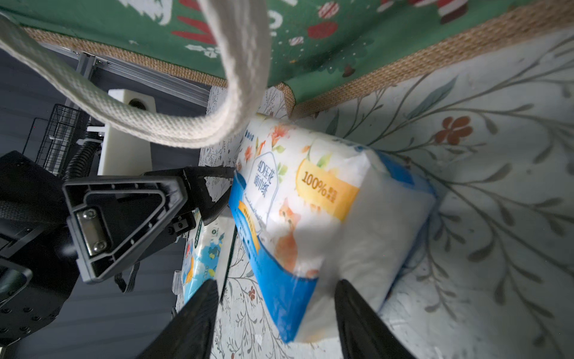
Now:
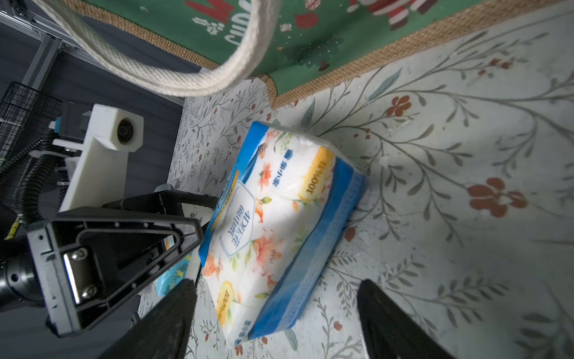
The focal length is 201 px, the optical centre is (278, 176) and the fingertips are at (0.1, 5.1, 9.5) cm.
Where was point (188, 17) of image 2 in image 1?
[180, 45]
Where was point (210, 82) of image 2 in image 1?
[201, 133]
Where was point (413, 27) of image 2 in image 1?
[477, 19]
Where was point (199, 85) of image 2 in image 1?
[190, 134]
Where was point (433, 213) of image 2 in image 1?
[510, 297]
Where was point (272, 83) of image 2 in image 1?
[289, 91]
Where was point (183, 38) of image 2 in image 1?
[184, 62]
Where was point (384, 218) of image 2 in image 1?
[432, 284]
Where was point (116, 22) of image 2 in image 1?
[115, 54]
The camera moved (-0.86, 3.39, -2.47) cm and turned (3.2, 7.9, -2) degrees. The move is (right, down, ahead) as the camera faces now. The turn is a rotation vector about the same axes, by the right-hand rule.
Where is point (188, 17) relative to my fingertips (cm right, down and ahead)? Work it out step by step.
Same point in image 1: (180, 45)
Lens distortion: small
Corrected for the turn = (180, 45) rotated by (-3.2, -7.9, 2) degrees = (152, 47)
Parallax in x = 152 - 188 = -36 px
Pixels from centre = 152 - 278 = -126 px
Depth = (focal length · move right - pixels from centre · move ahead) / parallax = (201 · (-0.86) - (-126) · (-2.47)) / (-36) = (-172.86 - 311.22) / (-36) = -484.08 / (-36) = 13.4 cm
Right of the camera ≈ -6.0 cm
Down from the camera ≈ -9.9 cm
From the fingertips = (right, down, depth) - fingertips = (-6.0, -9.9, 13.4) - (0.1, 5.1, 9.5) = (-6.1, -15.0, 3.9) cm
Is that point where the fingertips would close? no
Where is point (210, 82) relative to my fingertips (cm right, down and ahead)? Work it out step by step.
Same point in image 1: (201, 133)
Lens distortion: small
Corrected for the turn = (201, 133) rotated by (-3.2, -7.9, 2) degrees = (170, 139)
Parallax in y = 139 - 82 = 57 px
Pixels from centre = 139 - 176 = -37 px
Depth = (focal length · move down - pixels from centre · move ahead) / parallax = (201 · 3.39 - (-37) · (-2.47)) / 57 = (681.39 - 91.39) / 57 = 590 / 57 = 10.4 cm
Right of the camera ≈ -3.5 cm
Down from the camera ≈ -4.5 cm
From the fingertips = (right, down, depth) - fingertips = (-3.5, -4.5, 10.4) - (0.1, 5.1, 9.5) = (-3.6, -9.6, 0.9) cm
Is that point where the fingertips would close? no
